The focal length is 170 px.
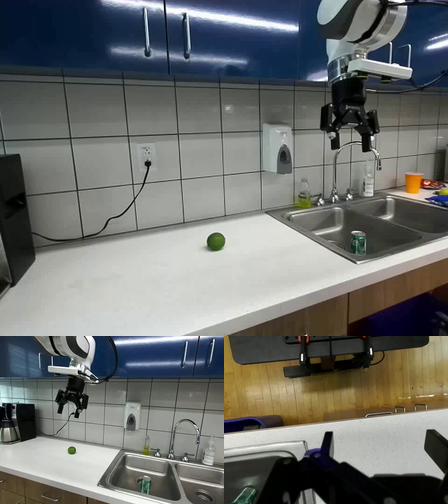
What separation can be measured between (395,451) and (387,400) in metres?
0.914

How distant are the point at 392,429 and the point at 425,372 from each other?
1.096m

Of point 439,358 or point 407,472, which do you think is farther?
point 439,358

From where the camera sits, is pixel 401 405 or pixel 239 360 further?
pixel 401 405

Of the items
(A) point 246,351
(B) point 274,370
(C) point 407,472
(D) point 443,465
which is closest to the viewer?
(D) point 443,465

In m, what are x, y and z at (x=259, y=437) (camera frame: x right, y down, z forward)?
(-0.215, 0.048, 0.498)

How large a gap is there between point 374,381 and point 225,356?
1116 millimetres

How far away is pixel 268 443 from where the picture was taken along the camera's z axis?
19.74 inches

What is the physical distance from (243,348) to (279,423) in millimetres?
756

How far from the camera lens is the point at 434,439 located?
135 millimetres

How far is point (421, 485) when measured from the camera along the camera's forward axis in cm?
8.4

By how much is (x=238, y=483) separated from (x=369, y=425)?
51.4 cm

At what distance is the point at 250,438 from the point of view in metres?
0.497

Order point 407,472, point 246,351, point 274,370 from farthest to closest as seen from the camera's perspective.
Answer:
point 274,370, point 407,472, point 246,351

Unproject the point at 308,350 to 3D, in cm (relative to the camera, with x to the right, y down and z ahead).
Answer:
(-8.1, -20.4, 50.6)

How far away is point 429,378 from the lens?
1367 mm

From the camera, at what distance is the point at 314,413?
4.456 ft

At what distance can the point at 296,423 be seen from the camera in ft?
4.465

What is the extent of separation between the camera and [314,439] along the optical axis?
508mm

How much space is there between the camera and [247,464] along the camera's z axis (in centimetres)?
63.3

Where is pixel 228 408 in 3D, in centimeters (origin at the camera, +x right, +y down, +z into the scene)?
(-79.5, -8.8, 132.5)

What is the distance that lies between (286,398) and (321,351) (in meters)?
0.889

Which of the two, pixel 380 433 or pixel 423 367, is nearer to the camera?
pixel 380 433
